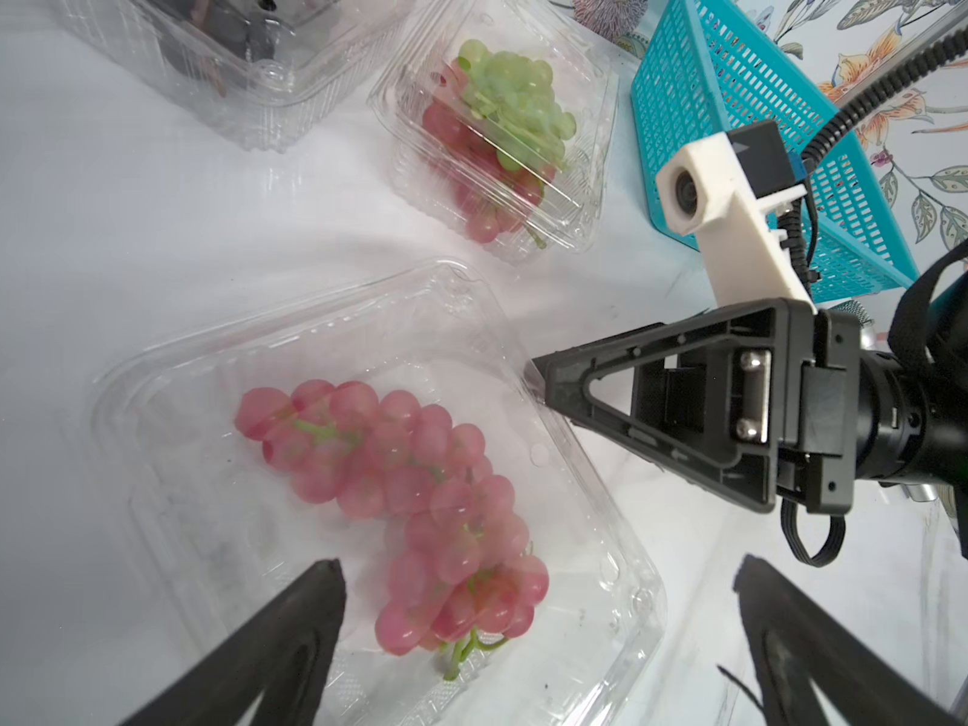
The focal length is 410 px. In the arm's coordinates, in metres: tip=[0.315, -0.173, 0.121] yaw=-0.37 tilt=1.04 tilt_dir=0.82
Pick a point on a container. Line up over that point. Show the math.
Container: at (219, 530)
Going straight down, the gripper lands at: (409, 577)
Offset right in the picture ≈ -0.074 m
Offset up in the picture ≈ 0.015 m
Picture right, in the arm's axes = (cos(yaw), sin(yaw)) = (cos(-0.37), sin(-0.37)) = (0.932, -0.362)
Picture up, in the arm's axes = (-sin(yaw), cos(yaw)) = (0.362, 0.932)
Move = offset right × picture right + offset up × picture up = -0.074 × (0.932, -0.362) + 0.015 × (0.362, 0.932) = (-0.064, 0.041) m
New position = tip + move = (0.315, -0.173) + (-0.064, 0.041) = (0.251, -0.132) m
Length of the move = √((-0.064)² + 0.041²) = 0.076 m
Lined up before moving (within 0.02 m)? 0.076 ≥ 0.02, so no
